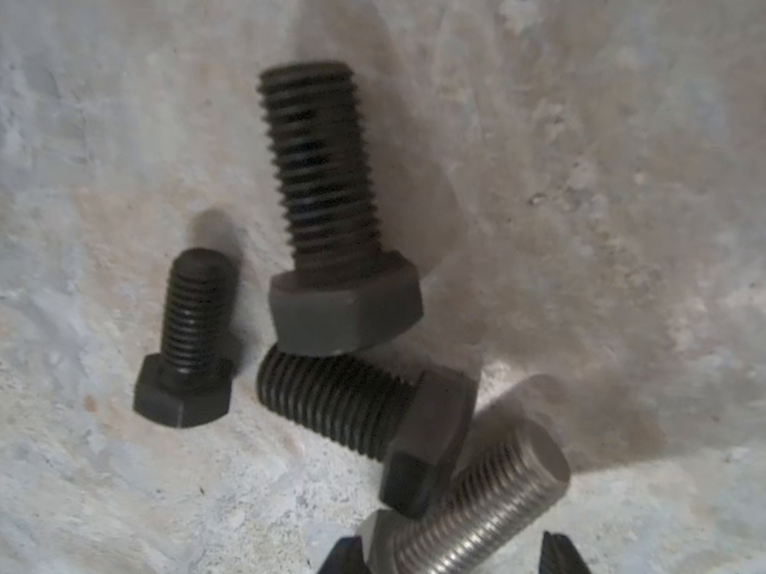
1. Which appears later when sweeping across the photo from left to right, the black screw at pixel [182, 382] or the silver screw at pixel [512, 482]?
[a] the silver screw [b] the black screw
a
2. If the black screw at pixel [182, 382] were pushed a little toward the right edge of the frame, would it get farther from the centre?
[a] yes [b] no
b
